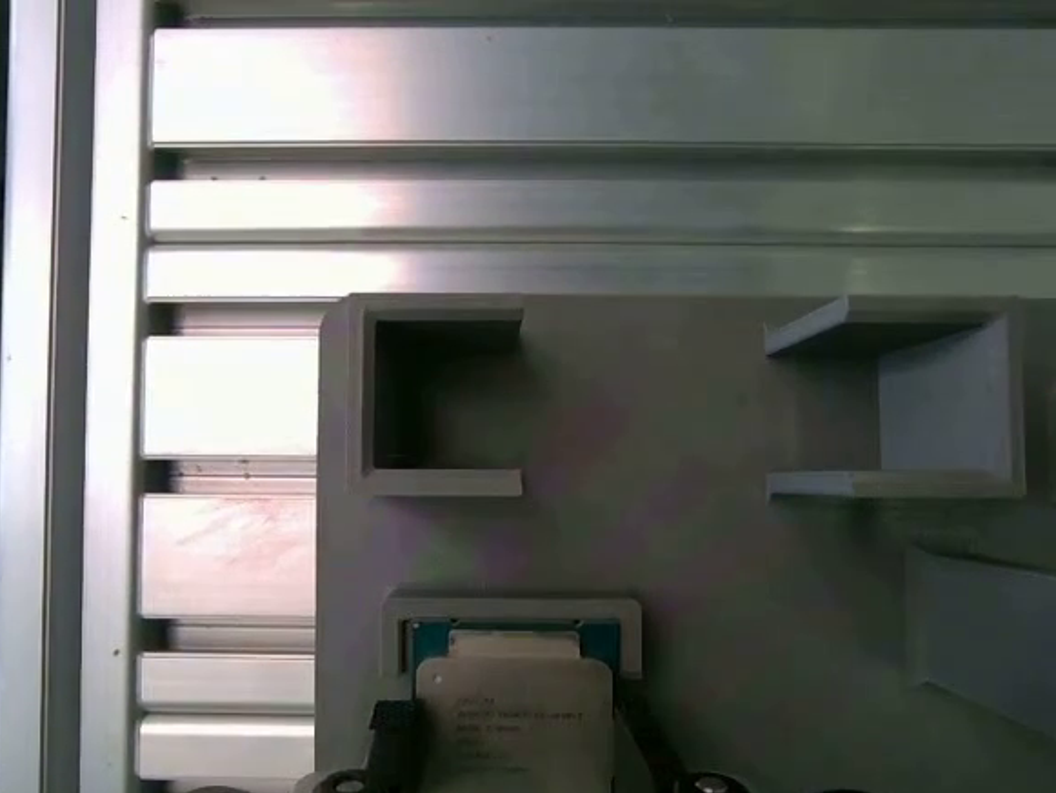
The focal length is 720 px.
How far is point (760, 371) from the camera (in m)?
0.173
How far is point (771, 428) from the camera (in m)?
0.172
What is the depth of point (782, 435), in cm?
17.2
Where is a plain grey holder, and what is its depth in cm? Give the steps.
Position in the image: (944, 359)
Endpoints: (895, 299), (895, 497)
Size in pixels = 497 - 299 = 198 px
Real size: about 3.8 cm
Distance from the camera = focal length * real size / size in pixels = 720 * 3.8 / 198 = 13.8 cm
